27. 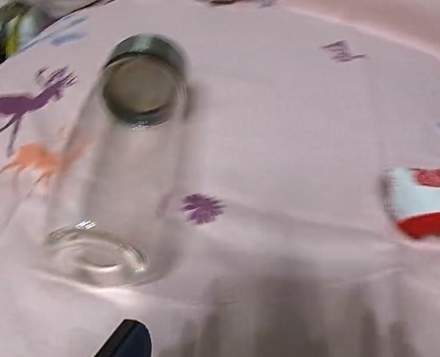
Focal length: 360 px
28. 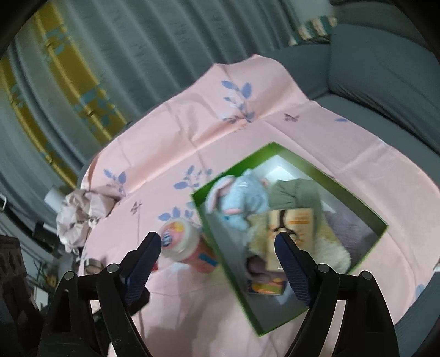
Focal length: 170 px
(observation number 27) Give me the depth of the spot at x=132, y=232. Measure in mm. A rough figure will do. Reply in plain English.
Relative to the camera, the spot at x=132, y=232 sits at a depth of 210 millimeters.
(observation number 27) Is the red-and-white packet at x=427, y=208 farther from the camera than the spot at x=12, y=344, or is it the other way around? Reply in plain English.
For the red-and-white packet at x=427, y=208 versus the spot at x=12, y=344, the deeper object is the red-and-white packet at x=427, y=208.
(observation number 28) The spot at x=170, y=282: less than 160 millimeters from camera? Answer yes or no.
no
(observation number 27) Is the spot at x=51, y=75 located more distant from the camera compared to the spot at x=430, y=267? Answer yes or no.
yes
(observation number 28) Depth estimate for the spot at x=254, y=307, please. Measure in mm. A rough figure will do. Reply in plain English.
The image puts the spot at x=254, y=307 at a depth of 199 millimeters.
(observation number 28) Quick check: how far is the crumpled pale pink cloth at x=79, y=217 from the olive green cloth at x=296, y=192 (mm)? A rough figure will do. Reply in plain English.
From the crumpled pale pink cloth at x=79, y=217 to the olive green cloth at x=296, y=192 it is 788 millimeters.
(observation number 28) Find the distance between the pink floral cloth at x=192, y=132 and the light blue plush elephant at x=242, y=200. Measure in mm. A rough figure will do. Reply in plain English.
The distance from the pink floral cloth at x=192, y=132 to the light blue plush elephant at x=242, y=200 is 428 millimeters.
